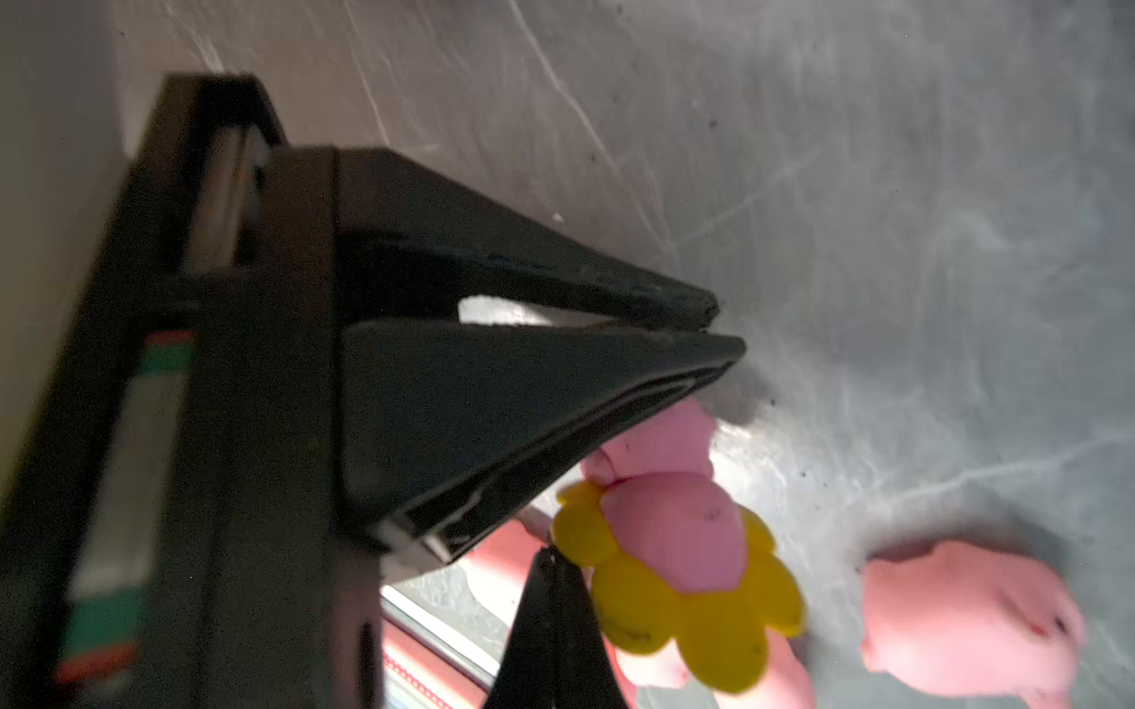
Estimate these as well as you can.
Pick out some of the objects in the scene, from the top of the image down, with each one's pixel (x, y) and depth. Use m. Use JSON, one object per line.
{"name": "pink toy with yellow petals", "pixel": [685, 576], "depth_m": 0.082}
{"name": "pink pig toy", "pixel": [957, 619], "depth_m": 0.101}

